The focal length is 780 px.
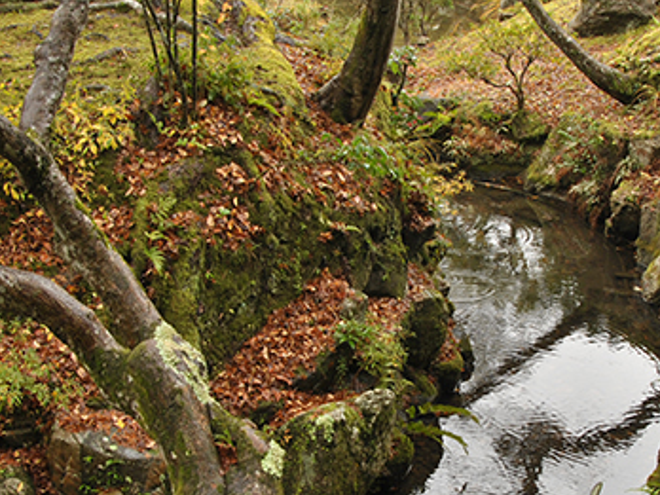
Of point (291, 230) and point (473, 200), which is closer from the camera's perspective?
point (291, 230)

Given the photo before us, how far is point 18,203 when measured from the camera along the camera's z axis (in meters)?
7.87

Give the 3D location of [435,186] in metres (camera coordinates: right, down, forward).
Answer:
(1.49, -0.82, 11.03)

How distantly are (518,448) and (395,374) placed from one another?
1.74m

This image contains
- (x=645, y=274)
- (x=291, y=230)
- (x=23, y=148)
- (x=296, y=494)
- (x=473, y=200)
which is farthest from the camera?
(x=473, y=200)

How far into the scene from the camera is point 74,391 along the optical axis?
275 inches

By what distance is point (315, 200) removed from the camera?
28.3 feet

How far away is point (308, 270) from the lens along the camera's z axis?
846 cm

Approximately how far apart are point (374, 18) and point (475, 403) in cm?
455

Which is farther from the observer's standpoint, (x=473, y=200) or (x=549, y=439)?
(x=473, y=200)

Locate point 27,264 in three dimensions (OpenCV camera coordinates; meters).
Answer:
(-2.76, 0.19, 7.46)

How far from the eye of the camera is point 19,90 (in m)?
8.84

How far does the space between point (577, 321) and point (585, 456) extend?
3577 mm

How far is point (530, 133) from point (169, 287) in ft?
40.1

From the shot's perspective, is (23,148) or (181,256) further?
(181,256)

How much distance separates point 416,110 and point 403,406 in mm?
10067

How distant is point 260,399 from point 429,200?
4439mm

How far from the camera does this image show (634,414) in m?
8.81

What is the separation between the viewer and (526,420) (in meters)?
8.76

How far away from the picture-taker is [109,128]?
8.12 meters

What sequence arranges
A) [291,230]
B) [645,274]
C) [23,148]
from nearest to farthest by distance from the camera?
[23,148] → [291,230] → [645,274]

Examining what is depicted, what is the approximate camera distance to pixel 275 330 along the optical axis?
7.92 meters

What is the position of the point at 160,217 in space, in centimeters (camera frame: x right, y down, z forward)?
(-157, -26, 757)
